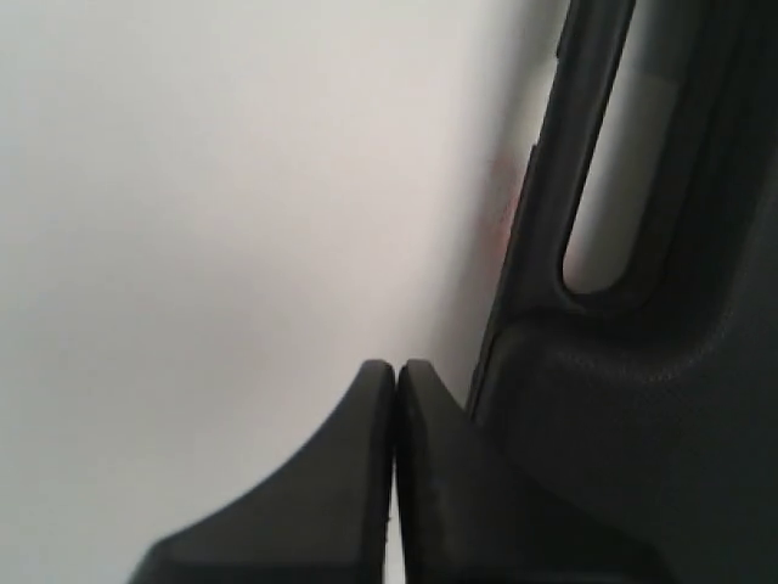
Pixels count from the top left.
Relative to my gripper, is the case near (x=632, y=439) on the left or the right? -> Right.
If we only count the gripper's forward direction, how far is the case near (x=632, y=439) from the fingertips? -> Approximately 24 mm.
